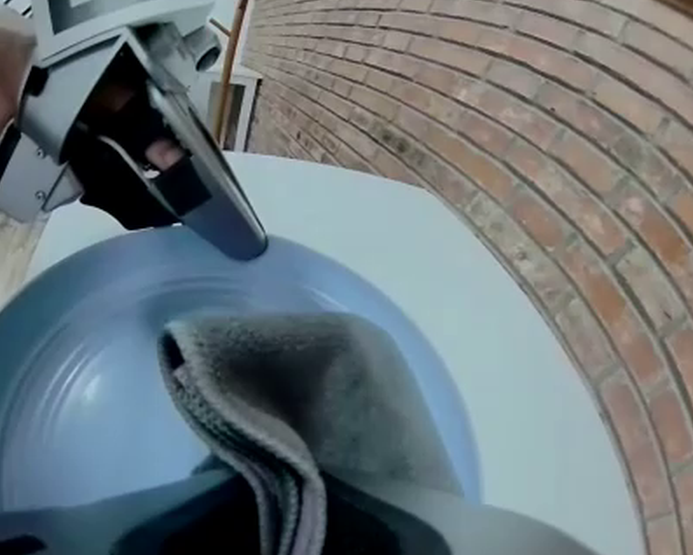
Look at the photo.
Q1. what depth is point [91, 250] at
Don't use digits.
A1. ten centimetres

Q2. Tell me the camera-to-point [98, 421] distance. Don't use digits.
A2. eight centimetres

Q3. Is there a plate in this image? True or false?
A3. true

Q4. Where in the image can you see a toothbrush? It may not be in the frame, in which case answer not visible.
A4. not visible

